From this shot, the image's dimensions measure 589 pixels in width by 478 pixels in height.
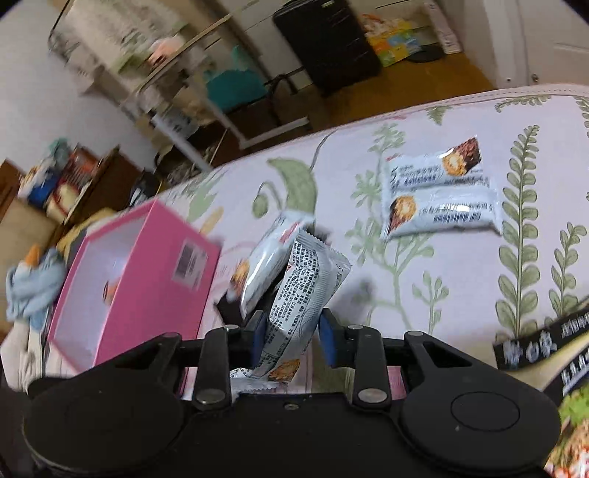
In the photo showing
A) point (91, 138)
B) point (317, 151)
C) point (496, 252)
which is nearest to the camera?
point (496, 252)

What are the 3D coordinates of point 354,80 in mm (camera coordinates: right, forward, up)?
(331, 1186, 904)

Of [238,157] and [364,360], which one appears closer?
[364,360]

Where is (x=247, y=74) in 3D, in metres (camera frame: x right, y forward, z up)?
(-0.227, 1.213, 0.957)

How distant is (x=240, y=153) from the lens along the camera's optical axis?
4.340ft

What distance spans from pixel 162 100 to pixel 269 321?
1.45m

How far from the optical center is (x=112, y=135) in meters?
1.41

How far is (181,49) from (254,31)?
2.578 ft

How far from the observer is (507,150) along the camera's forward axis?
0.18 metres

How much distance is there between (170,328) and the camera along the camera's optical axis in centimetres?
26.0

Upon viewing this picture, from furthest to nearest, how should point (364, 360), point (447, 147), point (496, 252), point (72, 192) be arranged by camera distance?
point (72, 192) > point (447, 147) > point (496, 252) > point (364, 360)

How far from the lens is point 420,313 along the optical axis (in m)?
0.17

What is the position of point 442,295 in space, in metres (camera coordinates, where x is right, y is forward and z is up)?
(0.106, 0.170, -0.028)

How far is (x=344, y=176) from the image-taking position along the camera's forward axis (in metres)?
0.28

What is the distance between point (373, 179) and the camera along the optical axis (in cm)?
25.5

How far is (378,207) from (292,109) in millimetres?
1346

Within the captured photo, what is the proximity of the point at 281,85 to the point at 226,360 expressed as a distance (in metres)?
1.70

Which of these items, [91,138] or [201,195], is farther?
[91,138]

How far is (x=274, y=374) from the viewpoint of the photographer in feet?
0.44

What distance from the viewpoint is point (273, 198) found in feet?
1.06

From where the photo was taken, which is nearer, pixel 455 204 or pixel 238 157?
pixel 455 204

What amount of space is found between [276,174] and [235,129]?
41.22 inches

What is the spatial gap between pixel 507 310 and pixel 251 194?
31.5 cm
